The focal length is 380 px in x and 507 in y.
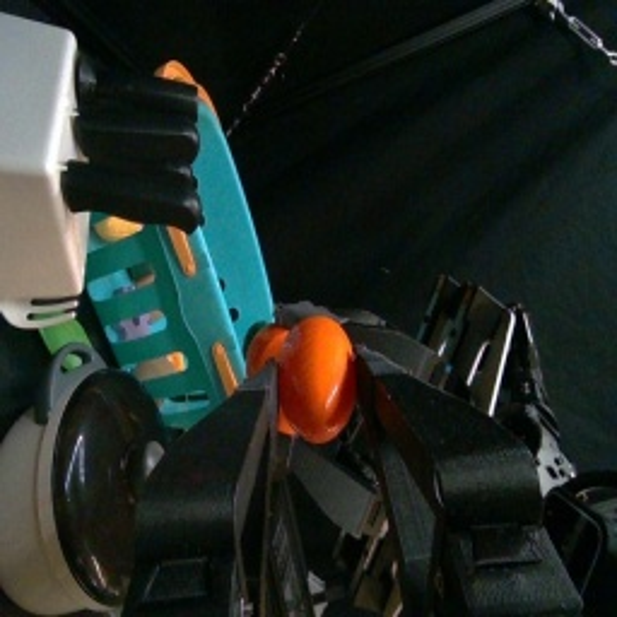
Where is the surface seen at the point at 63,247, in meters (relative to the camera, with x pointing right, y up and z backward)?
(-0.109, 0.021, -0.166)

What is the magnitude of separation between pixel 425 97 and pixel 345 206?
0.747 feet

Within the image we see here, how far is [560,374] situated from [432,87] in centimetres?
50.8

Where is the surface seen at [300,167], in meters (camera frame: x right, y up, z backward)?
(-0.020, 0.227, -0.795)

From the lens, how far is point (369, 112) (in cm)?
77.3

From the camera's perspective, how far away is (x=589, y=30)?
0.711 m

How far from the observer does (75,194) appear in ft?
0.509

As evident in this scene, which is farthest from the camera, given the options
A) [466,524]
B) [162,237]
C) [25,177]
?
[162,237]

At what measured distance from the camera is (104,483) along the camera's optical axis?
0.226 m

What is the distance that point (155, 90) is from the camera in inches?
7.34

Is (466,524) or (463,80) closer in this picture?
(466,524)

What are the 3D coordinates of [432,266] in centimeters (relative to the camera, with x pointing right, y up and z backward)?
(25.8, 7.1, -79.2)

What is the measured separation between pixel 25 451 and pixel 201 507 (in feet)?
0.676

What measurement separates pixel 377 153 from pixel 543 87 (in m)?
0.335

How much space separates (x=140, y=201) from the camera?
16.3 cm

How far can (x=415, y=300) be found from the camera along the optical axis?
0.798 meters

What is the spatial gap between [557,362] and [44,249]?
0.866 meters

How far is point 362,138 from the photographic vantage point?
782 mm

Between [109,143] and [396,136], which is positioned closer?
[109,143]

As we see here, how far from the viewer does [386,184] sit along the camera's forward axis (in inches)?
31.10

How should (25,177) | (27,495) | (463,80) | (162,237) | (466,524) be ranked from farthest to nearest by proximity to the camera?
(463,80) → (162,237) → (27,495) → (25,177) → (466,524)

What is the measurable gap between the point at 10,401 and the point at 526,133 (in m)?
0.867
